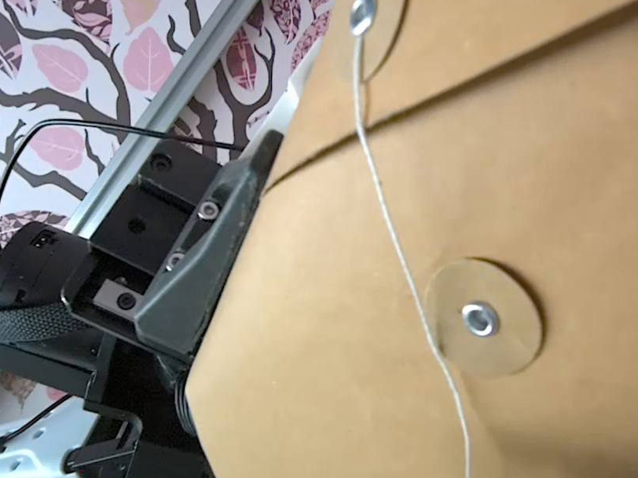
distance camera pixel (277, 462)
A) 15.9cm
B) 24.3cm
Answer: A
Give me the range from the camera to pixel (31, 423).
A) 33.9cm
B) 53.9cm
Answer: A
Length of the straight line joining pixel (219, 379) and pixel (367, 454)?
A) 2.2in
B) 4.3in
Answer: A
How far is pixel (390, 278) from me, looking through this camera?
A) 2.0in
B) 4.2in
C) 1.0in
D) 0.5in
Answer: B
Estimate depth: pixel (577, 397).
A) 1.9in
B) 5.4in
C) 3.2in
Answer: C
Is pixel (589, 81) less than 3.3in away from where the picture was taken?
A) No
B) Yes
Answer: B
